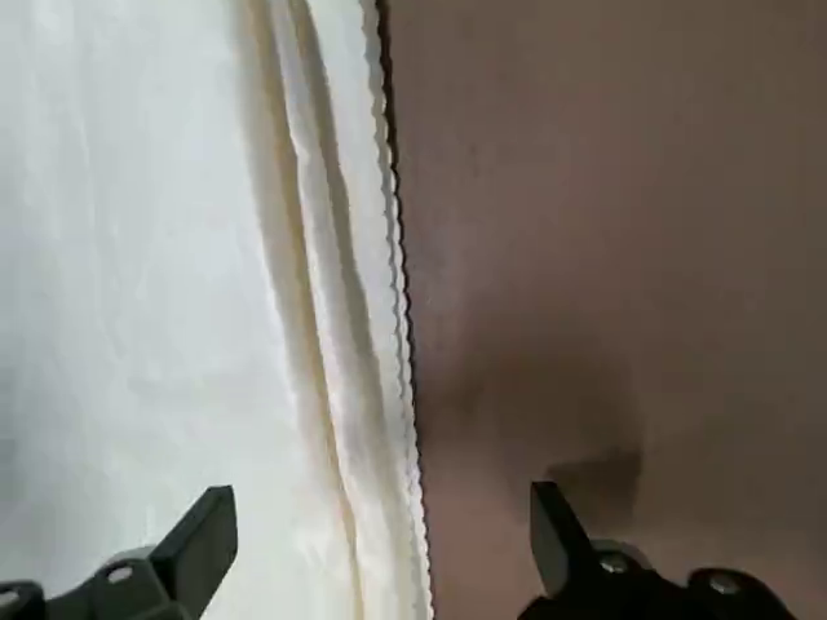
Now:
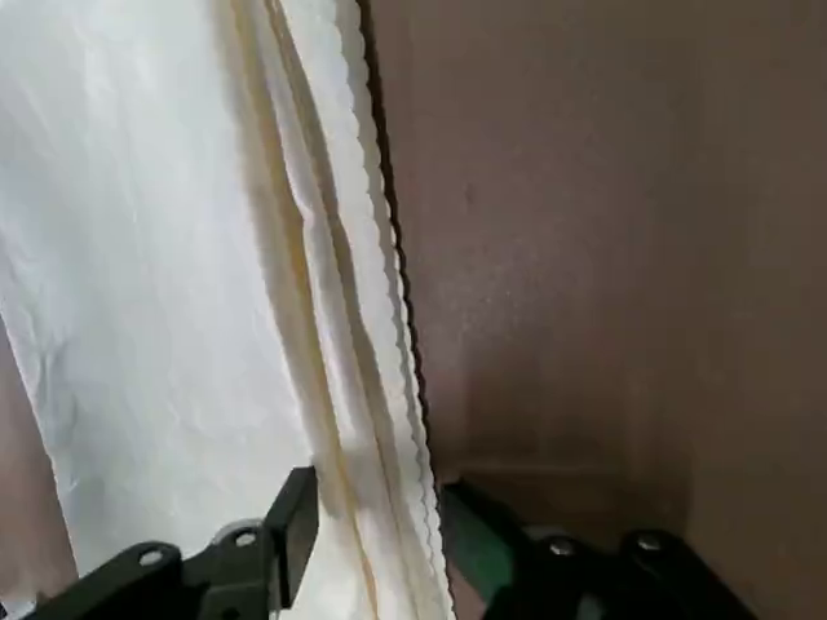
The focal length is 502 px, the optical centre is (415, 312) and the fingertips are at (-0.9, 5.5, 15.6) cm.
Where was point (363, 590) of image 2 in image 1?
[340, 529]
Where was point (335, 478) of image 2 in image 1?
[317, 423]
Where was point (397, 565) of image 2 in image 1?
[380, 512]
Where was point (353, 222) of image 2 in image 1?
[355, 167]
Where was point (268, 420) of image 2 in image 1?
[240, 363]
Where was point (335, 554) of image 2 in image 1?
[311, 496]
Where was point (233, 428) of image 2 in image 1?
[193, 377]
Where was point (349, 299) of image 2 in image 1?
[343, 243]
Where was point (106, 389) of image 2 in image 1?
[31, 343]
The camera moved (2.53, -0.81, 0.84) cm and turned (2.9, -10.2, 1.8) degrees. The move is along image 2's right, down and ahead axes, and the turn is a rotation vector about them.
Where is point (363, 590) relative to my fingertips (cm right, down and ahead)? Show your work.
Same point in image 1: (340, 529)
Lens distortion: small
With the camera's turn undone = (340, 529) rotated by (-2.9, 10.2, -1.8) degrees = (437, 559)
Disparity in x = 437 - 363 = 74 px
Pixels from centre = 437 - 415 = 22 px
Depth = (focal length · move right - pixels from centre · move ahead) / disparity = (502 · 2.53 - 22 · 0.84) / 74 = (1270.06 - 18.48) / 74 = 1251.58 / 74 = 16.9 cm
Right of the camera = (x - centre x) · depth / focal length = (363 - 415) · 16.9 / 502 = -1.8 cm
Down from the camera = (y - centre y) · depth / focal length = (590 - 312) · 16.9 / 502 = 9.4 cm
Offset = (right, down, depth) - fingertips = (-1.8, 9.4, 16.9) - (-0.9, 5.5, 15.6) = (-0.9, 3.9, 1.3) cm
Between the fingers? no
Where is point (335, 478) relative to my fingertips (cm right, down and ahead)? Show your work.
Same point in image 1: (317, 423)
Lens distortion: small
With the camera's turn undone = (317, 423) rotated by (-2.9, 10.2, -1.8) degrees = (411, 449)
Disparity in x = 411 - 335 = 76 px
Pixels from centre = 411 - 415 = -4 px
Depth = (focal length · move right - pixels from centre · move ahead) / disparity = (502 · 2.53 - (-4) · 0.84) / 76 = (1270.06 - (-3.36)) / 76 = 1273.42 / 76 = 16.8 cm
Right of the camera = (x - centre x) · depth / focal length = (335 - 415) · 16.8 / 502 = -2.7 cm
Down from the camera = (y - centre y) · depth / focal length = (478 - 312) · 16.8 / 502 = 5.6 cm
Offset = (right, down, depth) - fingertips = (-2.7, 5.6, 16.8) - (-0.9, 5.5, 15.6) = (-1.8, 0.1, 1.2) cm
Between the fingers? maybe
